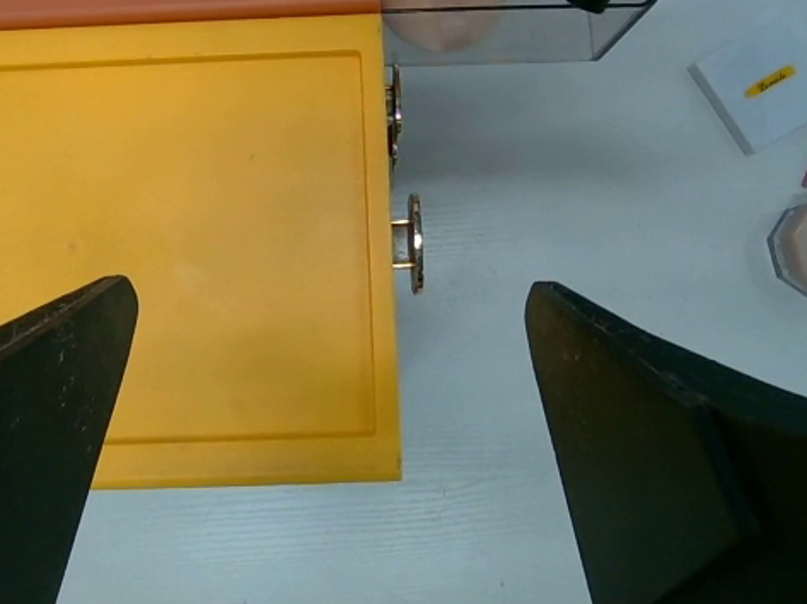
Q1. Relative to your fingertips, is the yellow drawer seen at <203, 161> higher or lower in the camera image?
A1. The yellow drawer seen at <203, 161> is higher in the camera image.

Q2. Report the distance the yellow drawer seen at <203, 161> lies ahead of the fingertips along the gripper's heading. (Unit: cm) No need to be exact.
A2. 8 centimetres or so.

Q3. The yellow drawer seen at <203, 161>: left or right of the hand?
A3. The yellow drawer seen at <203, 161>? left.

